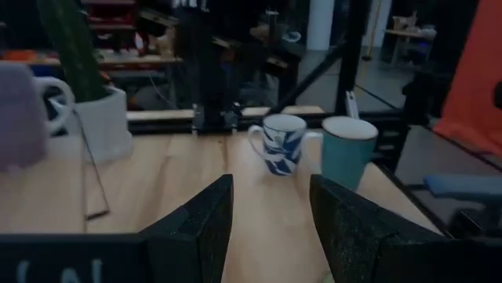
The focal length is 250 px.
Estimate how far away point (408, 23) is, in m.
4.165
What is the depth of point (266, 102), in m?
2.696
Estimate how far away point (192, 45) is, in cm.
26.3
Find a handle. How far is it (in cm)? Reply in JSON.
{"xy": [44, 82], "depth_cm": 29.6}
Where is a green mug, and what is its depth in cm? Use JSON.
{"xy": [347, 137], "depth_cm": 41.9}
